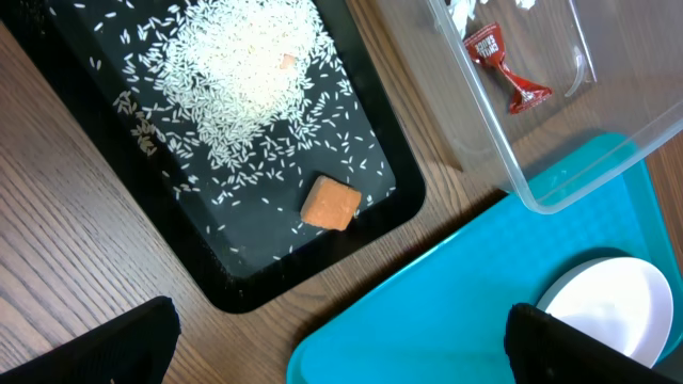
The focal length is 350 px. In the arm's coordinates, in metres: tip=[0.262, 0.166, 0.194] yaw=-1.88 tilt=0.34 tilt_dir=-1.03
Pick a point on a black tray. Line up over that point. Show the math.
Black tray: pixel (248, 262)
Spot straight below the gripper: (286, 186)
Gap right in the image ≈ -0.034 m
Gap up in the image ≈ -0.065 m
Image right, in the arm's axes = (cos(yaw), sin(yaw)) = (cos(-1.88), sin(-1.88)) = (-0.304, -0.953)
Image up, in the arm's axes = (-sin(yaw), cos(yaw)) = (0.953, -0.304)
Move = gap right × image right + gap up × image up = -0.034 × (-0.304, -0.953) + (-0.065) × (0.953, -0.304) = (-0.052, 0.052) m
New position = tip + move = (0.262, 0.166) + (-0.052, 0.052) = (0.210, 0.218) m
Distance to move = √((-0.052)² + 0.052²) = 0.074 m
Lined up before moving (within 0.02 m)? 0.074 ≥ 0.02, so no
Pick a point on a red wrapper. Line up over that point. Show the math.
Red wrapper: pixel (485, 44)
Spot straight below the gripper: (286, 186)
Gap right in the image ≈ 0.160 m
Gap up in the image ≈ 0.115 m
Image right, in the arm's axes = (cos(yaw), sin(yaw)) = (cos(-1.88), sin(-1.88)) = (-0.304, -0.953)
Image up, in the arm's axes = (-sin(yaw), cos(yaw)) = (0.953, -0.304)
Move = gap right × image right + gap up × image up = 0.160 × (-0.304, -0.953) + 0.115 × (0.953, -0.304) = (0.061, -0.187) m
New position = tip + move = (0.262, 0.166) + (0.061, -0.187) = (0.323, -0.021) m
Distance to move = √(0.061² + (-0.187)²) = 0.197 m
Lined up before moving (within 0.02 m)? 0.197 ≥ 0.02, so no
